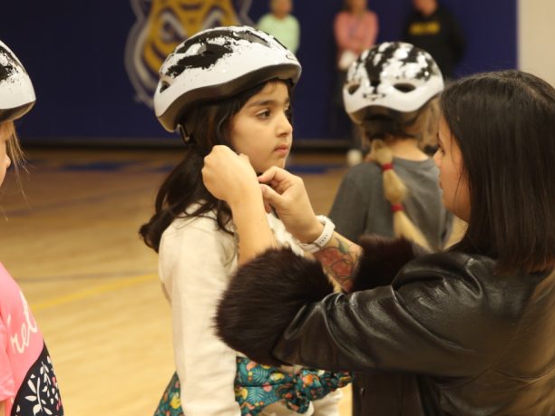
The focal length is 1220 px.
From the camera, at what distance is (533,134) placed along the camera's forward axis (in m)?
1.79

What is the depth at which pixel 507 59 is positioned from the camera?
14.6m

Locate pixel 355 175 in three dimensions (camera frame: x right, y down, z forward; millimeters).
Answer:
(227, -95, 3578)

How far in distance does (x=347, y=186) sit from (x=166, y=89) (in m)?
1.19

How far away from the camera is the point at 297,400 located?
242 centimetres

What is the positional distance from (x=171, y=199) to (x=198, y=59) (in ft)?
0.99

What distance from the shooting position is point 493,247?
1.78 m

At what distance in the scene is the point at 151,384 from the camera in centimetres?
560

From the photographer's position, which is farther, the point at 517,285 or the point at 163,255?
the point at 163,255

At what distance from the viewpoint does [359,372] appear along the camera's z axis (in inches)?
70.0

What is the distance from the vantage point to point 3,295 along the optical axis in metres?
1.89

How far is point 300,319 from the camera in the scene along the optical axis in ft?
5.87

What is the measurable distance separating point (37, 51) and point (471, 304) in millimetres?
16314

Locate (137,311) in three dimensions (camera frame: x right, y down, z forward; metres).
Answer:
(-0.83, 0.61, 7.22)

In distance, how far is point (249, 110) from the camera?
247 cm

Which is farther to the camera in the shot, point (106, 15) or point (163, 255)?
point (106, 15)

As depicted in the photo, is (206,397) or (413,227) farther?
(413,227)

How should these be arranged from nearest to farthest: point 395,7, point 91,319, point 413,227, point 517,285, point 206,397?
point 517,285 → point 206,397 → point 413,227 → point 91,319 → point 395,7

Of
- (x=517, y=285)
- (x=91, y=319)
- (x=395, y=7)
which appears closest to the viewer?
(x=517, y=285)

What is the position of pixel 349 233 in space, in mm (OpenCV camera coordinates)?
(211, 74, 3567)

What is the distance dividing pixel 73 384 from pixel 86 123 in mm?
11845

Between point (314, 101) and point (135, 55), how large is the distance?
2.70 m

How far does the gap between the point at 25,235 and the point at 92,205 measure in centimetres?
164
